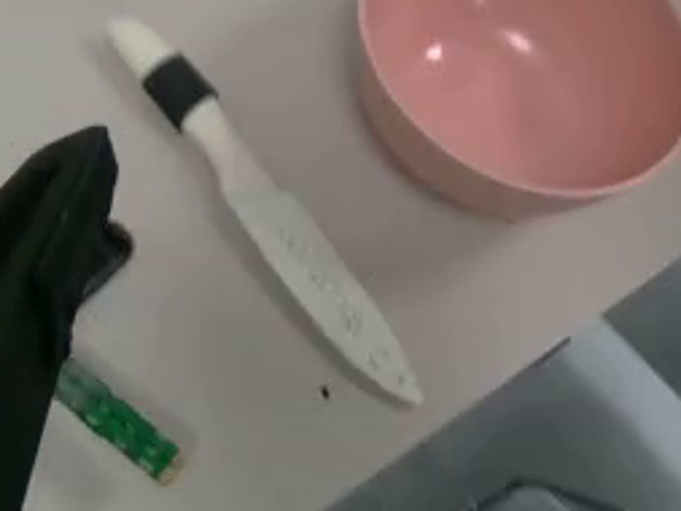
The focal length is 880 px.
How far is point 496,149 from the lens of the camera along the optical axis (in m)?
0.403

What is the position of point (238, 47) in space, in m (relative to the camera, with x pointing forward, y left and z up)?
(0.399, 0.046, 0.095)

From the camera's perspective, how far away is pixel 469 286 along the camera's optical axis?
14.90 inches

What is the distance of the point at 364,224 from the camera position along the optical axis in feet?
1.241

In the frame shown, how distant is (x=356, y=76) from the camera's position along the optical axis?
1.336 ft

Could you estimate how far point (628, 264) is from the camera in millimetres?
401

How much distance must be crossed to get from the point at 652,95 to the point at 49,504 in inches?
11.49

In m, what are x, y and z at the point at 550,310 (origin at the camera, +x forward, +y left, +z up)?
(0.383, -0.092, -0.024)

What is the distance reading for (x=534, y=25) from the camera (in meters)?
0.406

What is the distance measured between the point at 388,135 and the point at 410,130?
0.023 m

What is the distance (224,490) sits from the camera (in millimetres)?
326

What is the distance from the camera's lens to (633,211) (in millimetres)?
413

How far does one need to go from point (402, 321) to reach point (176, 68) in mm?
142

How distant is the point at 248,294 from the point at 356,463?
0.078 m

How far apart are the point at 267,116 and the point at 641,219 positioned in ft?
0.602

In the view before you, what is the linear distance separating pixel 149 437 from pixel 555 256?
7.71 inches

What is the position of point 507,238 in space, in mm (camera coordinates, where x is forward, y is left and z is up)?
(392, -75, 8)

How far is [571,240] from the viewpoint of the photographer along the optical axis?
400 mm
